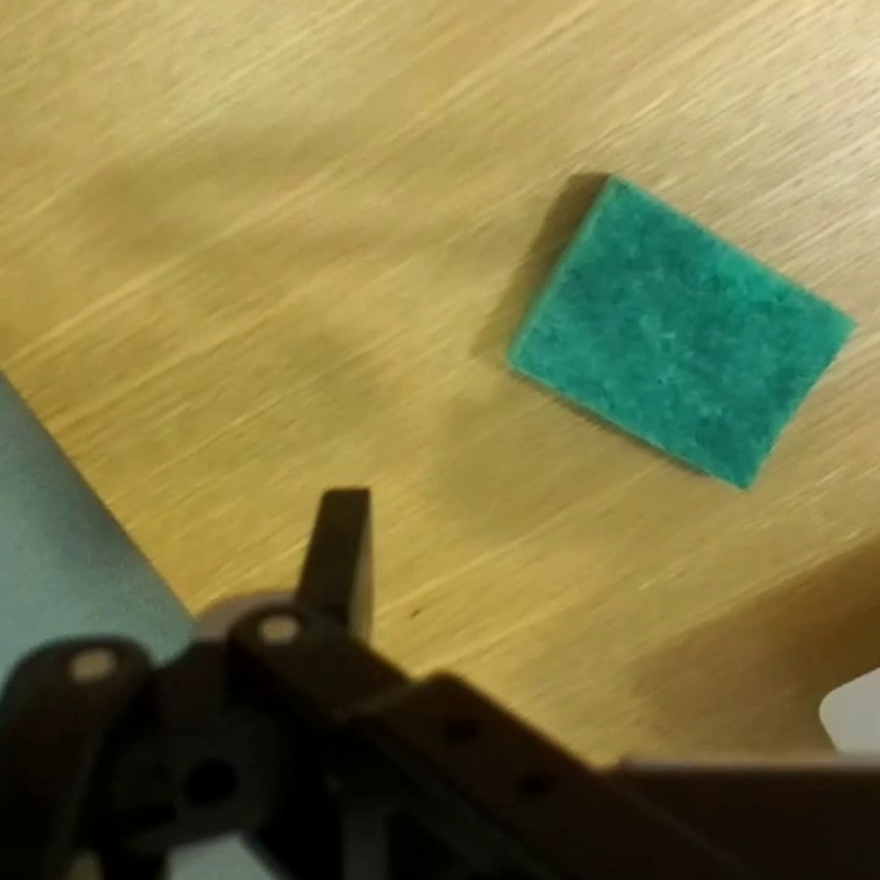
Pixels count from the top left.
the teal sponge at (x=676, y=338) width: 83mm
